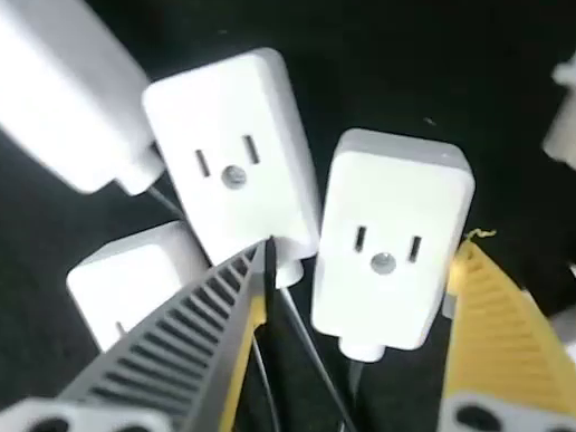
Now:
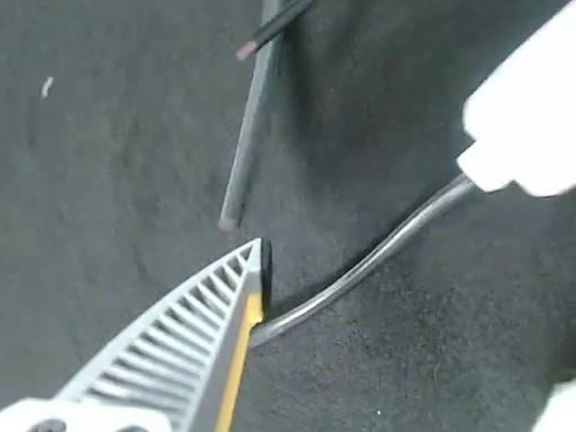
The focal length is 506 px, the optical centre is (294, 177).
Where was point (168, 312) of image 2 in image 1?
on the gripper
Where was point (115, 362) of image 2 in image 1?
on the gripper
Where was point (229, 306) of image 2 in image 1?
on the gripper
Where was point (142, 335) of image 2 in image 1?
on the gripper
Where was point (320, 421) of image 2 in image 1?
out of view
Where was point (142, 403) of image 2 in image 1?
on the gripper
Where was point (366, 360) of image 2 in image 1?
out of view
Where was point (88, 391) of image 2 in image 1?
on the gripper
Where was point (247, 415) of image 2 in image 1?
out of view
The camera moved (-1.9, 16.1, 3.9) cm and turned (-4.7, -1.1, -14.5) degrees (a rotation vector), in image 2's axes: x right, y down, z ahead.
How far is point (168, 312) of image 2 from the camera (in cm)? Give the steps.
Match in image 1: it moves with the camera, so can't triangulate
Depth by eye: about 10.0 cm
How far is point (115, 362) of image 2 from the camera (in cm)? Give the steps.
Match in image 1: it moves with the camera, so can't triangulate
Depth by eye: about 8.8 cm
